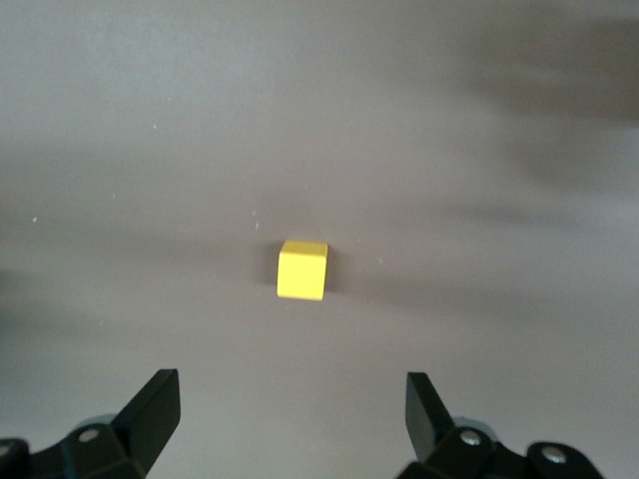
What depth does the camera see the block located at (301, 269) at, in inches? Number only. 16
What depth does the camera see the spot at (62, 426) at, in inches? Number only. 22
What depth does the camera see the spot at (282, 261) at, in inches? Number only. 16
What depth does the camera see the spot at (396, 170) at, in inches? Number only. 17
